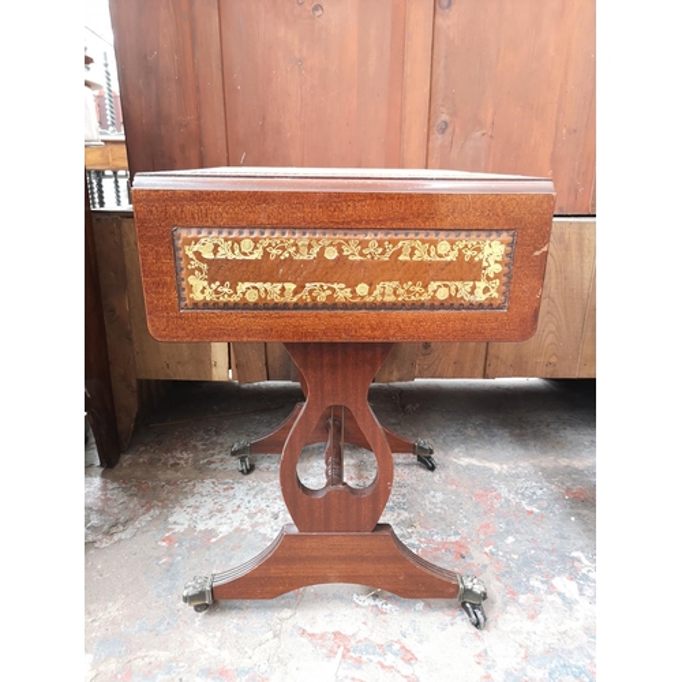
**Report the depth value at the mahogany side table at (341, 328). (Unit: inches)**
28.6 in

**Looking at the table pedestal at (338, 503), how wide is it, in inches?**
14.4 in

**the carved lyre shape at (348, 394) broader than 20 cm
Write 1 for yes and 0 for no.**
0

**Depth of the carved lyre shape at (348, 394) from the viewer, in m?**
0.812 m

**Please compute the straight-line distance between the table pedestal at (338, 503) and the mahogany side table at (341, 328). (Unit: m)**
0.262 m

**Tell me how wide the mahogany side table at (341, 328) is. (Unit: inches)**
17.7 in

